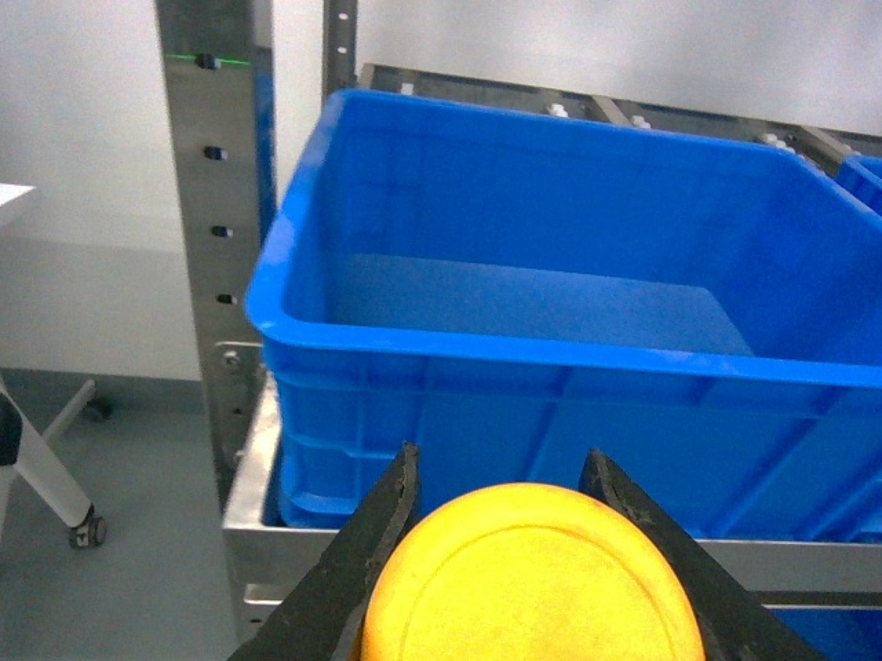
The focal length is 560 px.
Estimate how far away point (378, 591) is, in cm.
6.4
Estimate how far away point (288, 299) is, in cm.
25.1
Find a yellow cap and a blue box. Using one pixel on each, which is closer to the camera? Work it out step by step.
Yellow cap: at (525, 572), depth ≈ 6.5 cm
Blue box: at (510, 292), depth ≈ 54.5 cm
Depths: 6.5 < 54.5
Closer: yellow cap
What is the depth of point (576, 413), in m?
0.254
